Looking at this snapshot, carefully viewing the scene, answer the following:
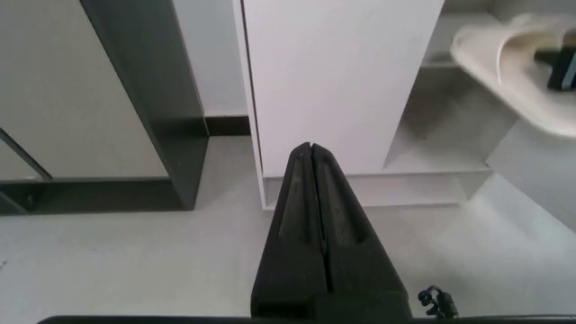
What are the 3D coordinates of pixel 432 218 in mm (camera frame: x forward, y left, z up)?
(735, -366, -131)

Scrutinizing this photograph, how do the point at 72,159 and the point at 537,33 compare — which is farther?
the point at 72,159

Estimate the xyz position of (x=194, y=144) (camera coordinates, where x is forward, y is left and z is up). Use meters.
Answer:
(0.783, 0.245, 0.058)

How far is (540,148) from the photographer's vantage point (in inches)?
21.59

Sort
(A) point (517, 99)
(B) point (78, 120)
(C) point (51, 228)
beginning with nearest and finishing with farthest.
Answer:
(A) point (517, 99) < (B) point (78, 120) < (C) point (51, 228)

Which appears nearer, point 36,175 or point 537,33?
point 537,33

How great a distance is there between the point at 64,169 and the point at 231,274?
41.4cm

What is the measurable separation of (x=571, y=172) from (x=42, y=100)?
91.7cm

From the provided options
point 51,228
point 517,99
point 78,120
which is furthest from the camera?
point 51,228

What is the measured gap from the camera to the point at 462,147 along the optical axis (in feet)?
2.232

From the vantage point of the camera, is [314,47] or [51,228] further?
[51,228]

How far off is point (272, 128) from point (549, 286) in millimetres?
697

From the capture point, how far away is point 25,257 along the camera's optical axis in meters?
0.672

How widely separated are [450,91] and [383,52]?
0.448 m

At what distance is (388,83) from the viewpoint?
469mm

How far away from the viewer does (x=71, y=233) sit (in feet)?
2.328

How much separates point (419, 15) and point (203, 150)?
65.6cm

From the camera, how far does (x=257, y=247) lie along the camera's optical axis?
68.1 centimetres

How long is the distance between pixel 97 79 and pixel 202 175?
41.6cm

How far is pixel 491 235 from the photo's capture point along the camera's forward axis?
2.325 feet

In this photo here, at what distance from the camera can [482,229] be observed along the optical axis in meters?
0.718

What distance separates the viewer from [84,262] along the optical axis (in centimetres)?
66.6

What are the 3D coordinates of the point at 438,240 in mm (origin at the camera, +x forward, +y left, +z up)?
(700, -364, -179)
